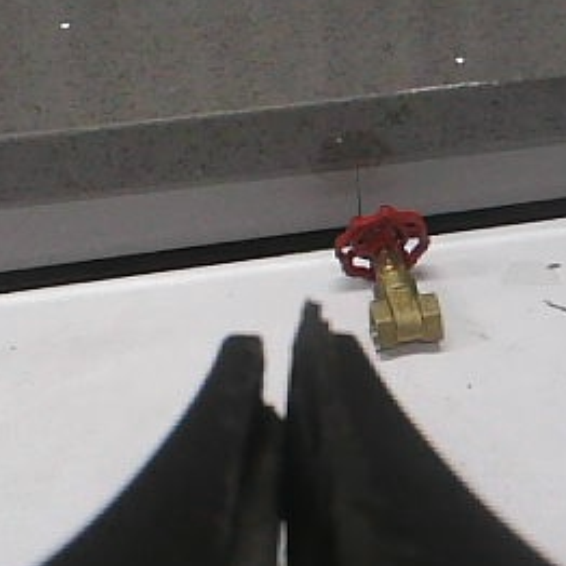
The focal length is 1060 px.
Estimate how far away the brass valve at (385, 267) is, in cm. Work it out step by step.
Physical size ≈ 7.2 cm
Edge pixels: (376, 211), (399, 343)
Size in the image = √((399 - 376)² + (343 - 211)²) = 134 px
Depth = focal length · physical size / size in the image = 1060 · 7.2 / 134 = 57.0 cm
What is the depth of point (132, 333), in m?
0.56
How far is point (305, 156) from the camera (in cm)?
58.6
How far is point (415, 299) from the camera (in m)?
0.53
